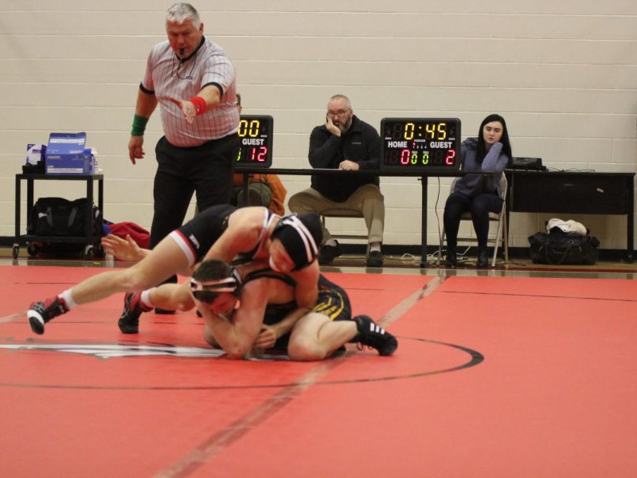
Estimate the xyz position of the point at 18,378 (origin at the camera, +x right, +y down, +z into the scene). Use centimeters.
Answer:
(-100, 46, 566)

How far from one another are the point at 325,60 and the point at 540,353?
11462 mm

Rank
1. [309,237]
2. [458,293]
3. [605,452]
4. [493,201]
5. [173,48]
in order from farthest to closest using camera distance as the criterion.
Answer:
[493,201]
[458,293]
[173,48]
[309,237]
[605,452]

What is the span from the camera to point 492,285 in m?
12.4

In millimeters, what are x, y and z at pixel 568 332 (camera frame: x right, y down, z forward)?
(1212, 454, 8211)

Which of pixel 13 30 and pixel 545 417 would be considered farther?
pixel 13 30

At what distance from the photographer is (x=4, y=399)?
503 cm

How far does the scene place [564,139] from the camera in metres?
18.0

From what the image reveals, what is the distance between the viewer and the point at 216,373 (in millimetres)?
5935

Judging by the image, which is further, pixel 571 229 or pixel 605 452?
pixel 571 229

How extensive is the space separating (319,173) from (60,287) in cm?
458

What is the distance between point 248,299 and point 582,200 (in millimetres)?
10898

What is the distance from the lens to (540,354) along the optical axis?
7.02 metres

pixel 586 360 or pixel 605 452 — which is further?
pixel 586 360

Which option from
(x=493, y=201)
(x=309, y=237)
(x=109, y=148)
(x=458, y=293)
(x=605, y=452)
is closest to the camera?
(x=605, y=452)

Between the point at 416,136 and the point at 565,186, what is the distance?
2.38m

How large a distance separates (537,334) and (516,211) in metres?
9.19

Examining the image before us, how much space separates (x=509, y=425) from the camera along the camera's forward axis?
467 cm

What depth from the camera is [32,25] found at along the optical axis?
61.4ft

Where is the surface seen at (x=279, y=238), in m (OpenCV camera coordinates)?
(-0.14, 0.00, 6.14)

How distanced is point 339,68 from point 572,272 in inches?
175

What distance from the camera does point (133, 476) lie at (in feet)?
11.9

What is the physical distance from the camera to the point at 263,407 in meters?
4.93
